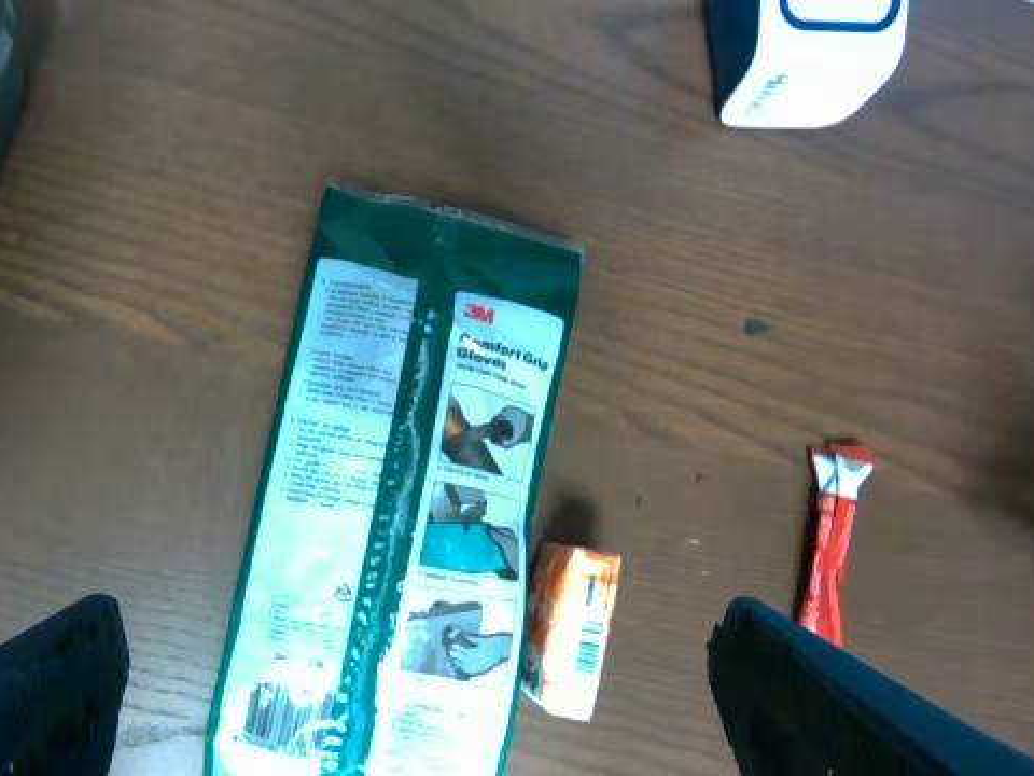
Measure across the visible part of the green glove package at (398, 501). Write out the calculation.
Actual size ≈ 12.9 cm
Edge pixels: (263, 477), (530, 525)
Apparent size = √((530 - 263)² + (525 - 477)²) = 271 px
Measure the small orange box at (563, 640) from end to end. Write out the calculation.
Actual size ≈ 7.4 cm
Edge pixels: (551, 711), (581, 548)
Apparent size = √((581 - 551)² + (711 - 548)²) = 166 px
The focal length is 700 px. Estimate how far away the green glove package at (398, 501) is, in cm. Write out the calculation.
Depth = focal length · actual size / apparent size = 700 · 12.9 / 271 = 33.3 cm
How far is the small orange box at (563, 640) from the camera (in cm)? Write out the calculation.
Depth = focal length · actual size / apparent size = 700 · 7.4 / 166 = 31.2 cm
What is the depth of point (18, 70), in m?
0.349
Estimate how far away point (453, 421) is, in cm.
33.0
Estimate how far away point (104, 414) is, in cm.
35.6
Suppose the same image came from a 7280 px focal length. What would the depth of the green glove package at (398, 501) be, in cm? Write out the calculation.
Depth = focal length · actual size / apparent size = 7280 · 12.9 / 271 = 346.5 cm
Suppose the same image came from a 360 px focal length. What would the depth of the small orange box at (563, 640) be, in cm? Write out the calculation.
Depth = focal length · actual size / apparent size = 360 · 7.4 / 166 = 16.0 cm
